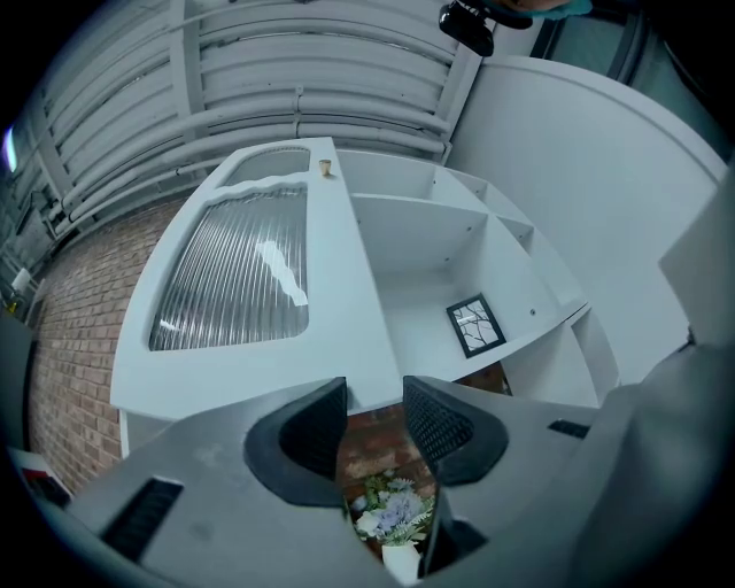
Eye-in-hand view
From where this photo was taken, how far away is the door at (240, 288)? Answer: 135mm
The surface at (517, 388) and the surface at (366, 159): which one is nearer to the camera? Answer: the surface at (517, 388)
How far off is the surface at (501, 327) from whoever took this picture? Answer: 386mm
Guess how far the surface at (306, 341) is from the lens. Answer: 112mm
